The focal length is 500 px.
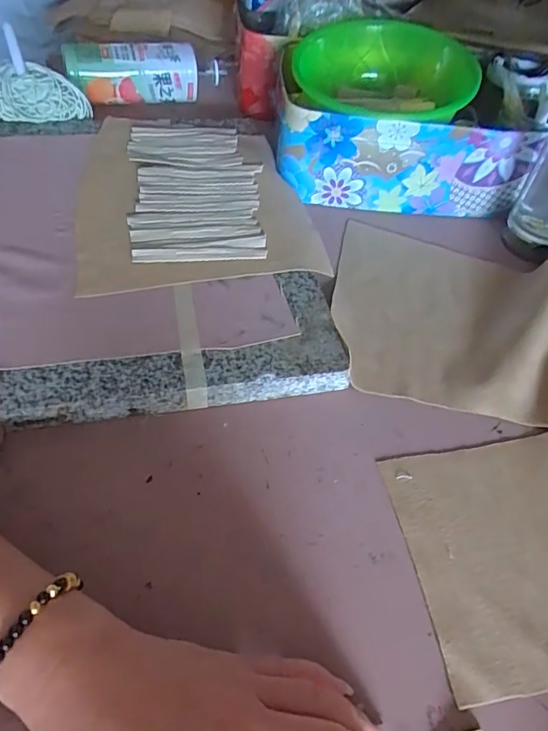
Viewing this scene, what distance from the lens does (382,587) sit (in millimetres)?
305

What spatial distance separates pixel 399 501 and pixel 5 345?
30.0cm

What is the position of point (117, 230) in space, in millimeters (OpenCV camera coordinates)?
(-137, -118, 441)

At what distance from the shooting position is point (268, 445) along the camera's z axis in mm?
356

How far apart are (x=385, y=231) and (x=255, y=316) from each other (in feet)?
0.723

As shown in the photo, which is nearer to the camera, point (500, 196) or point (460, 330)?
point (460, 330)

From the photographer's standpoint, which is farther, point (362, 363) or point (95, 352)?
point (362, 363)

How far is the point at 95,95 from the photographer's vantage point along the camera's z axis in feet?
2.077

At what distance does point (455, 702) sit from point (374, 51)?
2.056 feet

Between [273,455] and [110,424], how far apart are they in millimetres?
118

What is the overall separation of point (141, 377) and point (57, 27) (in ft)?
2.736

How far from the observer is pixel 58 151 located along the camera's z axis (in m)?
0.531

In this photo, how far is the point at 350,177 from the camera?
1.731 ft

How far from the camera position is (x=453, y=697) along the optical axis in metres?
0.271

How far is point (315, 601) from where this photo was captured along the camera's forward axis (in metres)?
0.298

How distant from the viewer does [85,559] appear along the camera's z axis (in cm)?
30.0

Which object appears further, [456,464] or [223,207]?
[223,207]

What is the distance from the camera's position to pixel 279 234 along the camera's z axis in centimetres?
46.6

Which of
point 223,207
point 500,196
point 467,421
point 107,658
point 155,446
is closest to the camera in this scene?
point 107,658

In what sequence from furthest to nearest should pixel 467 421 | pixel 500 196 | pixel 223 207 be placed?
1. pixel 500 196
2. pixel 223 207
3. pixel 467 421

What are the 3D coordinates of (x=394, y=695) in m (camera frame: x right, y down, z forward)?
(0.065, 0.177, 0.271)

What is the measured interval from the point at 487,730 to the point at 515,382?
0.240 m

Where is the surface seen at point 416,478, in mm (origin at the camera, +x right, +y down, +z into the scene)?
(99, 79, 351)
